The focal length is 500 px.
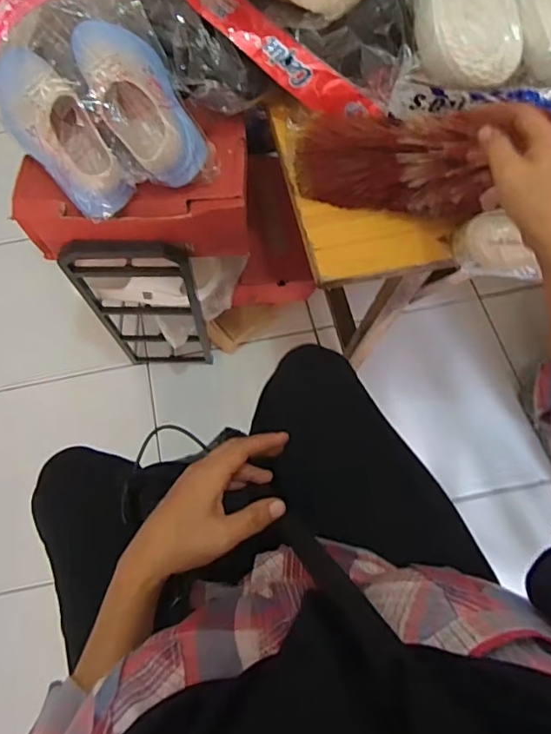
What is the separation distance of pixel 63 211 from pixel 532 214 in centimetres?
51.5

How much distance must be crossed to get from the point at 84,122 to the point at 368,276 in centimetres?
37.3

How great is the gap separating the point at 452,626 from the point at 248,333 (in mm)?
903

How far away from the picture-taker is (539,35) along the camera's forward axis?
51.2 cm

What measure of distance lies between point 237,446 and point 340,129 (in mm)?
381

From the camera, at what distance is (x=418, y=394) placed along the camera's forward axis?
48.02 inches

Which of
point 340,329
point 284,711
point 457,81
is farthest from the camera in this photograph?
point 340,329

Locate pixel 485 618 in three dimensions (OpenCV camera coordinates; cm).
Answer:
(10.0, 11.8, 30.1)

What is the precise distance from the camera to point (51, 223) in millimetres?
650

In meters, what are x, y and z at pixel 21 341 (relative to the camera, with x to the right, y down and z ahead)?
(-0.703, -0.069, 1.331)

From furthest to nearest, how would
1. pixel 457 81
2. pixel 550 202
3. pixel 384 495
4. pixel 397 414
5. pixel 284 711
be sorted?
1. pixel 397 414
2. pixel 384 495
3. pixel 457 81
4. pixel 550 202
5. pixel 284 711

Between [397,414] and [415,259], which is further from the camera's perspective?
[397,414]

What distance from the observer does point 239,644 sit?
1.102ft

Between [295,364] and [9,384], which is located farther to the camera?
[9,384]

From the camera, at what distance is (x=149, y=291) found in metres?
0.835

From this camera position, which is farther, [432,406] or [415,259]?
[432,406]

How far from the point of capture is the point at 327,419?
0.711 metres

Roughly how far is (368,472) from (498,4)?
1.867ft

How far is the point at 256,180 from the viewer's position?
100.9cm

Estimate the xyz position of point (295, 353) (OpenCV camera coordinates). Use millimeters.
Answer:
(25, -25, 714)

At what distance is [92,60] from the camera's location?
0.521 metres

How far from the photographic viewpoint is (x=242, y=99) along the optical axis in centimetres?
57.1

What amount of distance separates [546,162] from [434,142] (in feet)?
0.554
